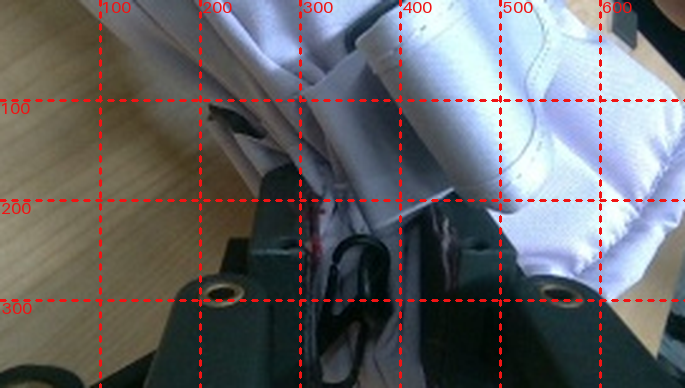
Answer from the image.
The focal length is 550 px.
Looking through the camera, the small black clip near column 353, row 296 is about 0.10 metres away.
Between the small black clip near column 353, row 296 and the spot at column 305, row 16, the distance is 0.05 metres.
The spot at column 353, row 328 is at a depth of 0.10 metres.
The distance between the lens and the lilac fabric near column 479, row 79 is 0.08 metres.
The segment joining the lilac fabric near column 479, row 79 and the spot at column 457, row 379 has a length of 0.05 metres.
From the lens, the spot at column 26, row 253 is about 0.13 metres away.
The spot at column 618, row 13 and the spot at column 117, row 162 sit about 0.36 metres from each other.
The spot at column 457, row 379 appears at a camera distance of 0.08 metres.
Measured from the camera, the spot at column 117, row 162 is 0.16 metres away.
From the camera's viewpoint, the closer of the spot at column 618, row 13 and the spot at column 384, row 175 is the spot at column 384, row 175.
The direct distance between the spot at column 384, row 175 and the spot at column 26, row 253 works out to 0.10 metres.
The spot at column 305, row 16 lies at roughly 0.09 metres from the camera.
